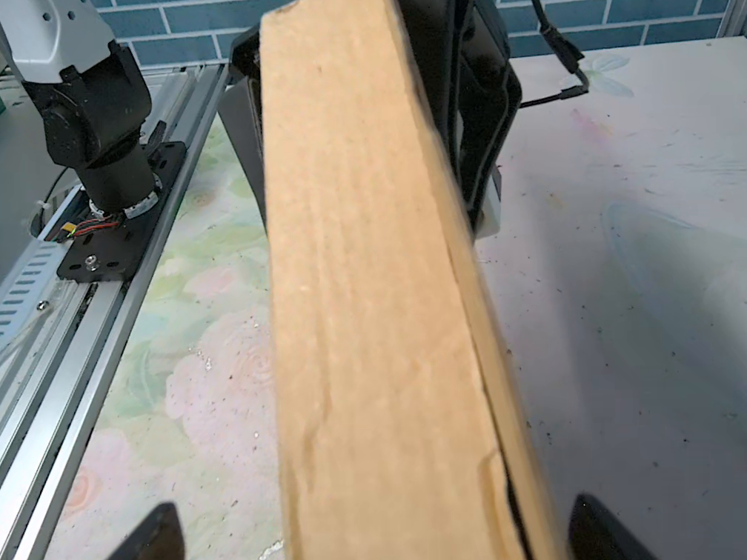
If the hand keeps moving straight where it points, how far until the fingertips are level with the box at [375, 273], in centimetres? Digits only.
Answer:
1.5
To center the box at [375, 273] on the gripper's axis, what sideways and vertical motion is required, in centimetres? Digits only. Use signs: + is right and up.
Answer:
[0.3, 4.2]
